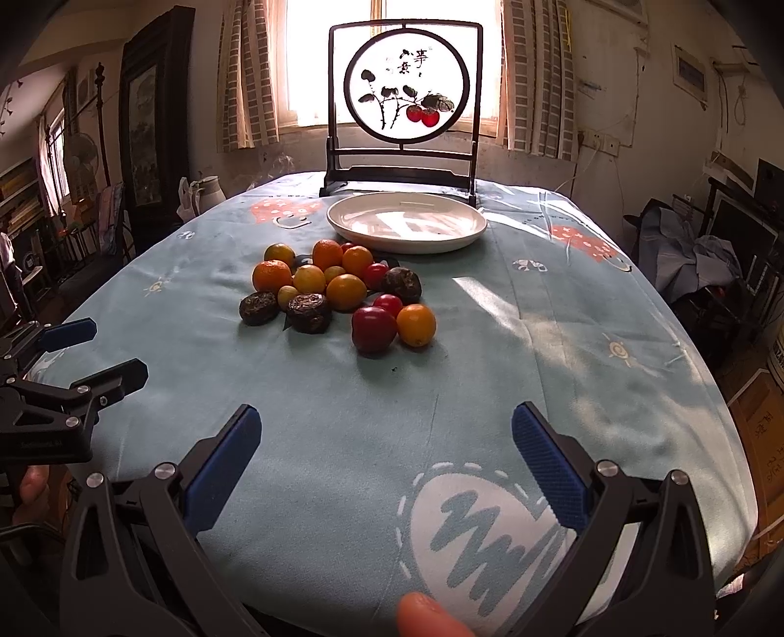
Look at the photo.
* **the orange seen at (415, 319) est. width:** 3.2cm
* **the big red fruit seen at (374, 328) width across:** 3.7cm
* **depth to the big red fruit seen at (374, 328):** 24.5cm
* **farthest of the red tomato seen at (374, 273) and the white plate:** the white plate
